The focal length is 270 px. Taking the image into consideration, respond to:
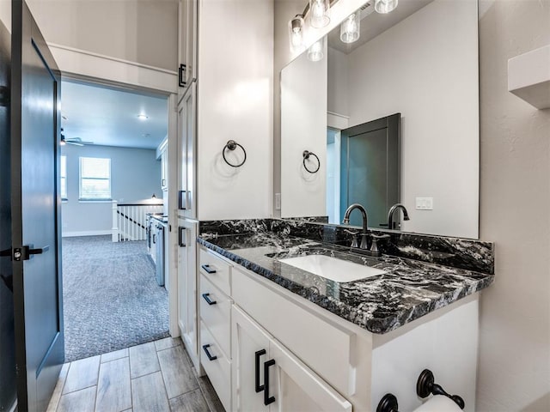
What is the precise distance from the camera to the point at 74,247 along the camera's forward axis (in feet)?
19.0

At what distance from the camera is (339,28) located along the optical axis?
4.55 ft

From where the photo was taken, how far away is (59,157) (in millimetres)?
1694

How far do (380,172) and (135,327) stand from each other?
2.37m

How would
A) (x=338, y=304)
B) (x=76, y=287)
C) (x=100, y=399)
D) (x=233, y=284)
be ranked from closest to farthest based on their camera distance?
(x=338, y=304) → (x=233, y=284) → (x=100, y=399) → (x=76, y=287)

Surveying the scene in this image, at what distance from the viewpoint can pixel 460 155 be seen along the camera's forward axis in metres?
0.91

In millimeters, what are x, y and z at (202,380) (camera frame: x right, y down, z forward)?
(-452, 1088, 1662)

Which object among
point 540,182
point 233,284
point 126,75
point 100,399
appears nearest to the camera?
point 540,182

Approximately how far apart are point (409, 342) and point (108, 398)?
173cm

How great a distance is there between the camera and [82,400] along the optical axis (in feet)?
4.99

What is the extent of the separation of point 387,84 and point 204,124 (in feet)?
3.46

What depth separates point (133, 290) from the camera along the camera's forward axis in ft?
10.7

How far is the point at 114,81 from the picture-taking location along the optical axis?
1932 millimetres

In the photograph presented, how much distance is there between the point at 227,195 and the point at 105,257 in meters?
4.32

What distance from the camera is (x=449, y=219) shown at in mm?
946

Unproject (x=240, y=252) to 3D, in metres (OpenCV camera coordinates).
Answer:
(-0.15, 0.21, 1.18)

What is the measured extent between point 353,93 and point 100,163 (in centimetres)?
828

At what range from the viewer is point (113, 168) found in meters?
7.74

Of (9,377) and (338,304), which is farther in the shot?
(9,377)

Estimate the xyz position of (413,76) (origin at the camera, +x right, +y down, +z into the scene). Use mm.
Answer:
(555, -517, 1068)

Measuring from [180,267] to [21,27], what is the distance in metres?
1.59

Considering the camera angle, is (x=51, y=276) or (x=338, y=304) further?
(x=51, y=276)

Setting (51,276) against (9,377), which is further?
(51,276)
